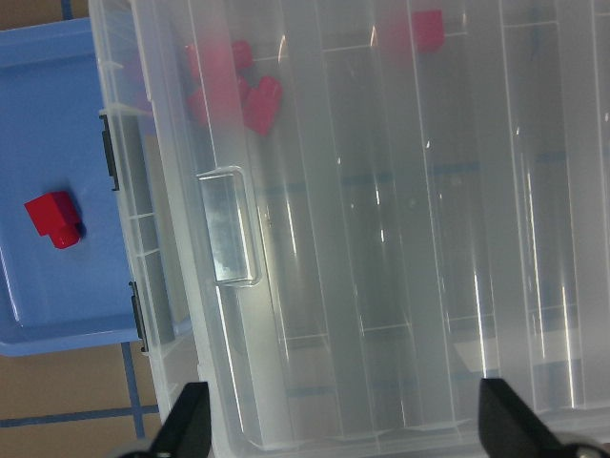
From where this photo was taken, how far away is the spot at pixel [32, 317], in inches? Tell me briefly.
Looking through the camera, the spot at pixel [32, 317] is about 19.5 in away.
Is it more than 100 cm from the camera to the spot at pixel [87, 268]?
no
